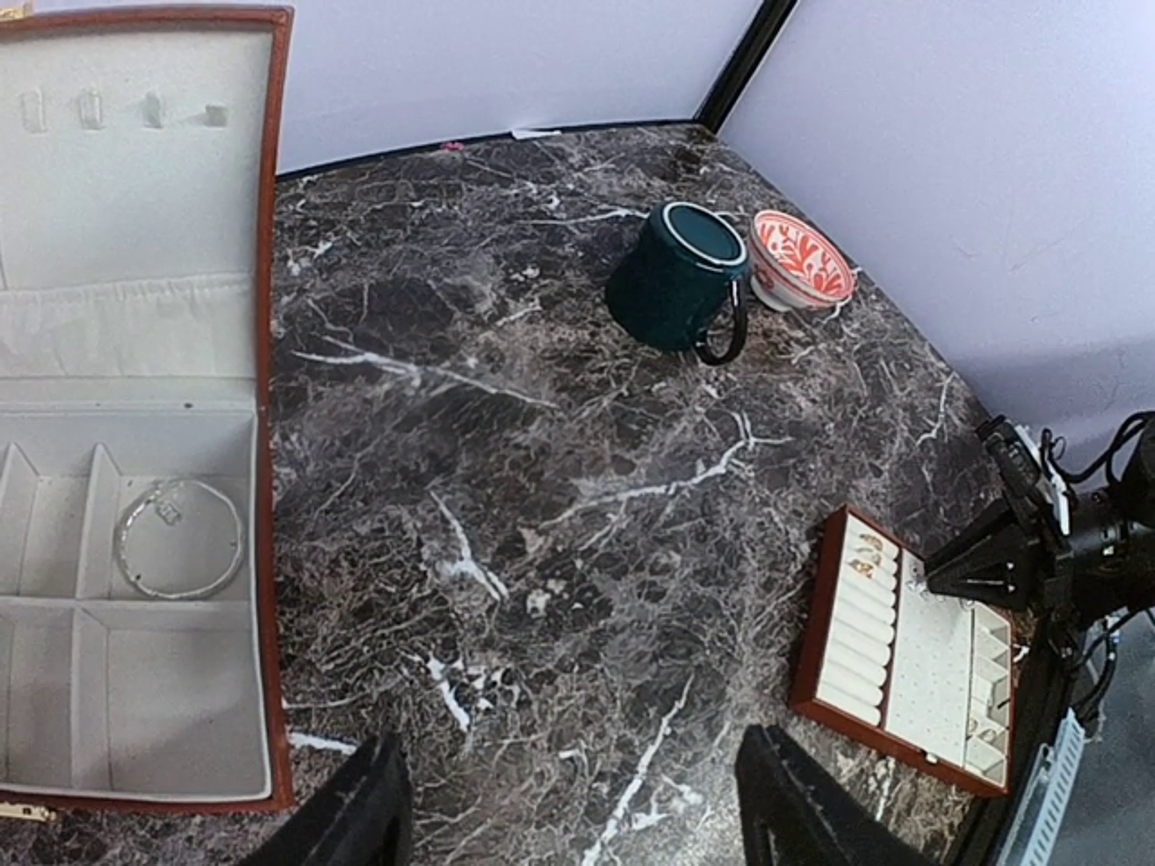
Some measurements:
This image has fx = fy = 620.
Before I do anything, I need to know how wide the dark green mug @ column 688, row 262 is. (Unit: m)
0.095 m.

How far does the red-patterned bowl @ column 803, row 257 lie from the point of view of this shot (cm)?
57.3 cm.

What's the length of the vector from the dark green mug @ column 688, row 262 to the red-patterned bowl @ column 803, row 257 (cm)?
23.7 cm.

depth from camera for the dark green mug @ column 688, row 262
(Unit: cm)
40.6 cm.

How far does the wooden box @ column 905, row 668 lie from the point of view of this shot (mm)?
351 mm.

